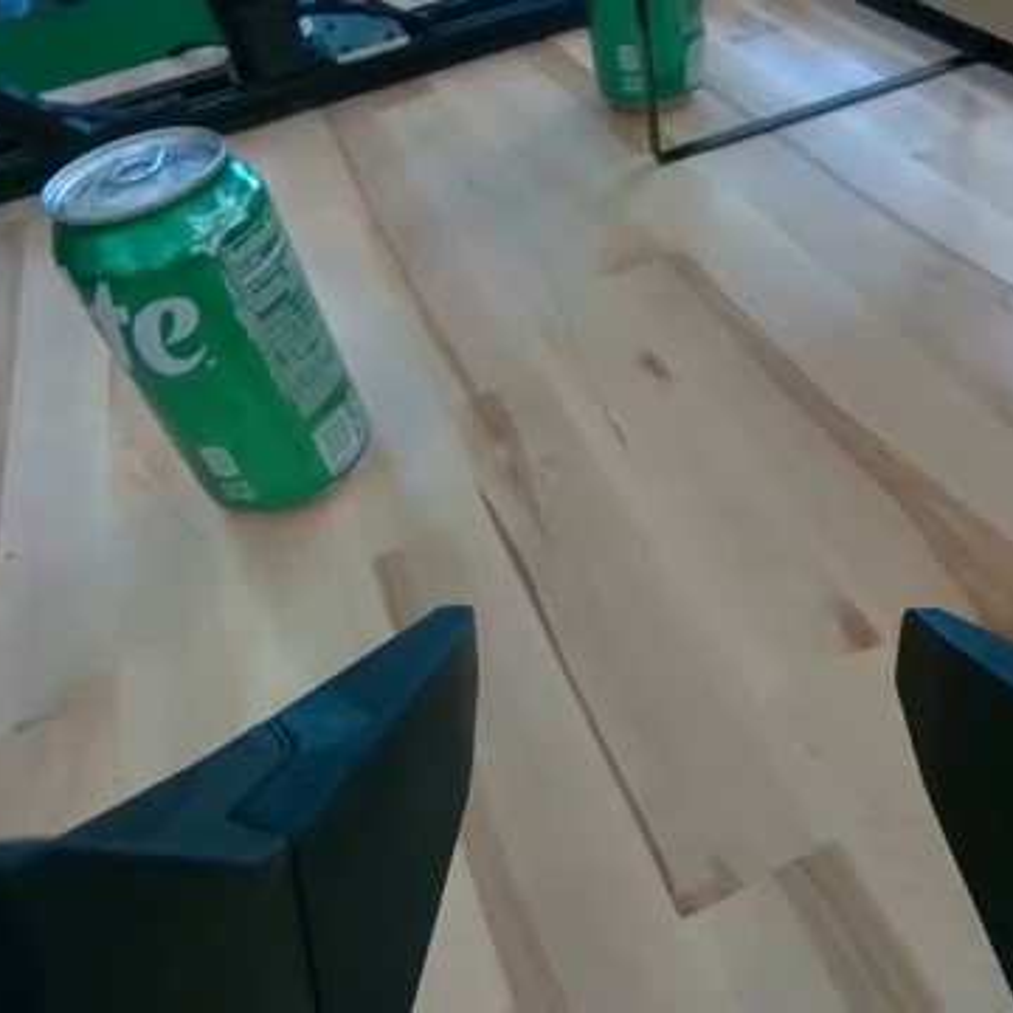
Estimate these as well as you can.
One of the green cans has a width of 2.4 inches.
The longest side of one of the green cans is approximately 5.1 inches.
